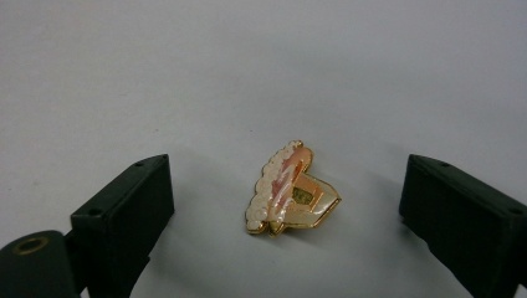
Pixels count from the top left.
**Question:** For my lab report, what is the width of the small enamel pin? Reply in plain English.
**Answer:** The small enamel pin measures 2.9 cm across.

